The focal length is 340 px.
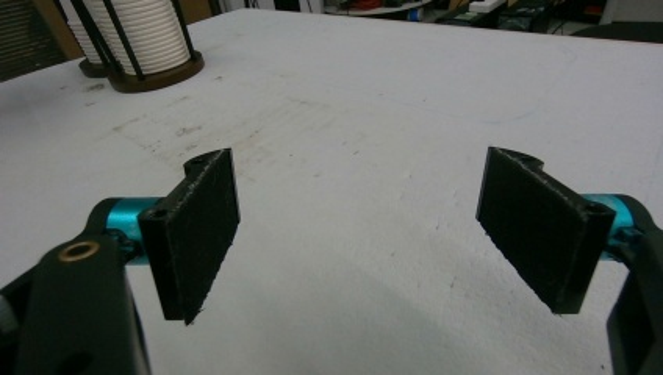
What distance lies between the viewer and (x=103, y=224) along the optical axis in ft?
0.245

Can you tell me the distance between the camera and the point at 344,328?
13.1 centimetres

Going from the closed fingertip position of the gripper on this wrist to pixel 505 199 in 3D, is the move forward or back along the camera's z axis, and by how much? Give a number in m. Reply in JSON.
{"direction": "back", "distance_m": 0.018}

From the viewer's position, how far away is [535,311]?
0.127 meters

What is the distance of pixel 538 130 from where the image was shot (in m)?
0.218

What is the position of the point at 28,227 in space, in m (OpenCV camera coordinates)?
(-0.184, 0.025, 0.205)

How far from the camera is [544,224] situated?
0.079m

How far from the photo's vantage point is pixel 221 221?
3.68 inches

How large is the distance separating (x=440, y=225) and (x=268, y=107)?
0.626 ft

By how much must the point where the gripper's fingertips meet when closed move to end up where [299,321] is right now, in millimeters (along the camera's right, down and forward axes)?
(-22, 47, 24)

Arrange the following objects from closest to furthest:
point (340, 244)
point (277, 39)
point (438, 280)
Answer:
point (438, 280), point (340, 244), point (277, 39)

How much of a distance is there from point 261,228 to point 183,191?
0.340ft

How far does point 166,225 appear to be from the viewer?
0.067 meters

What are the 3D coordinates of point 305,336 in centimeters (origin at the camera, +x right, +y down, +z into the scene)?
(-1.0, 5.8, 13.1)

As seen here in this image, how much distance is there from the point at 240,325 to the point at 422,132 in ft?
0.551

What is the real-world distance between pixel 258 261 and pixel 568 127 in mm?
209

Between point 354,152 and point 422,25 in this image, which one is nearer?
point 354,152

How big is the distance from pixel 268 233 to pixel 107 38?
332 mm

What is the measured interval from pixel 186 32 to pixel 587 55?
15.98 inches

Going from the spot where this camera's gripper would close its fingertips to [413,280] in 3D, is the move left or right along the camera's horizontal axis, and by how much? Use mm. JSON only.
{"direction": "right", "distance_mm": 26}

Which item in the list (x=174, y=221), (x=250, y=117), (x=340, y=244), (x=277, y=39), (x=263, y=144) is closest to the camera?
(x=174, y=221)

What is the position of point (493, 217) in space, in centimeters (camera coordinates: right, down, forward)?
(4.8, 0.9, 10.0)

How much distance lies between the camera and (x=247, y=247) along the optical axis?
0.170m

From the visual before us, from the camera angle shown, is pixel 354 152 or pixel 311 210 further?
pixel 354 152

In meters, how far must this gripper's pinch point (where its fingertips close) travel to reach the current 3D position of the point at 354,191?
0.082

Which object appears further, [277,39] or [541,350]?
[277,39]

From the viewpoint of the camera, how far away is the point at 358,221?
0.576 ft
